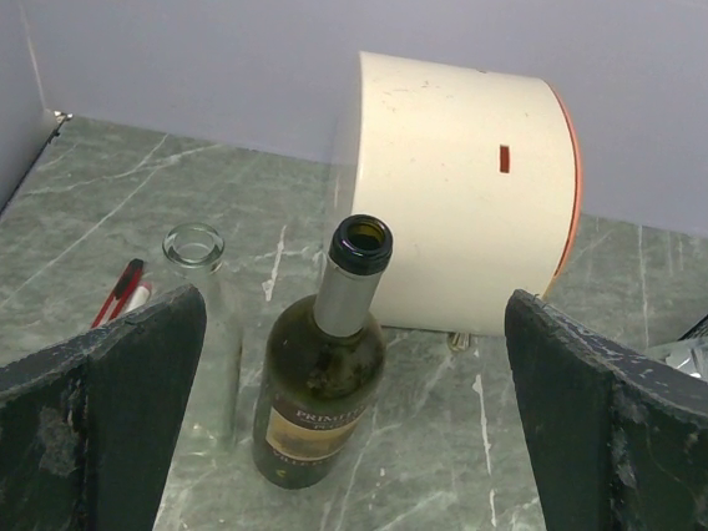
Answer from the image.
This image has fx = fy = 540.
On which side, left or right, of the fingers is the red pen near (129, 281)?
left

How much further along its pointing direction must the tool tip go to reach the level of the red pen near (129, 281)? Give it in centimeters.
21.1 centimeters

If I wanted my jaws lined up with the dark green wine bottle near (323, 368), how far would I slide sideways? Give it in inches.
left by 0.9 inches

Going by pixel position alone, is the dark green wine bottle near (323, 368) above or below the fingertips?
below

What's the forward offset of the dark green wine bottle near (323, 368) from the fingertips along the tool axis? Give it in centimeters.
5.3 centimeters

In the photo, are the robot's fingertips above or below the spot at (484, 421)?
above

